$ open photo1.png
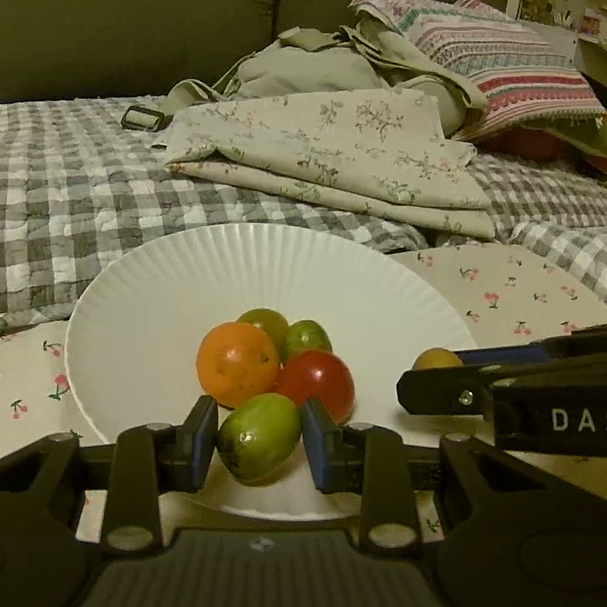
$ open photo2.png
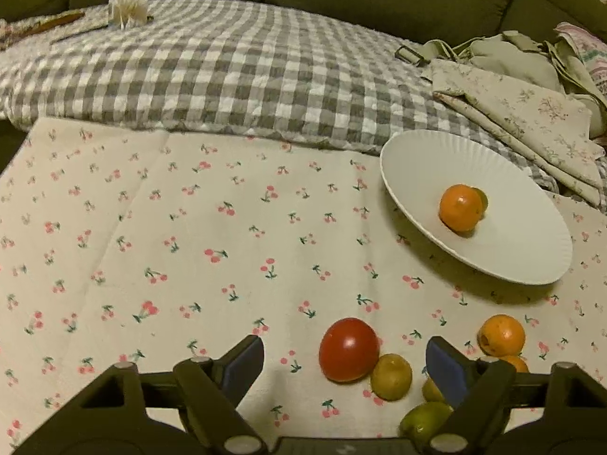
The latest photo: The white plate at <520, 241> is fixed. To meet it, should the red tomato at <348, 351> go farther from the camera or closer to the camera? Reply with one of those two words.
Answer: farther
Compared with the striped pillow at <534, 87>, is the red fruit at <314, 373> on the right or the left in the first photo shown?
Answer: left
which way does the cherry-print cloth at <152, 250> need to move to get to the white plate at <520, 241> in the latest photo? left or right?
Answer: right
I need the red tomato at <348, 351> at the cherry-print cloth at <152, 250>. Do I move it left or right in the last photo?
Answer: left
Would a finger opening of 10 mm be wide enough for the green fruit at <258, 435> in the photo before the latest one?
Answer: No
